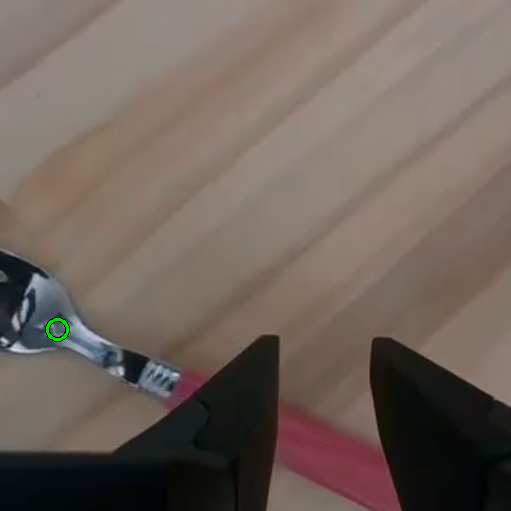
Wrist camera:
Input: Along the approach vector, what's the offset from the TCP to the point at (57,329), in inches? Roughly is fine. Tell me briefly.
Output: 1 inch or so.
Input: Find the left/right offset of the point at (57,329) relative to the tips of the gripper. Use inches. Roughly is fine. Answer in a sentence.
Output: It comes to 3 inches to the left.
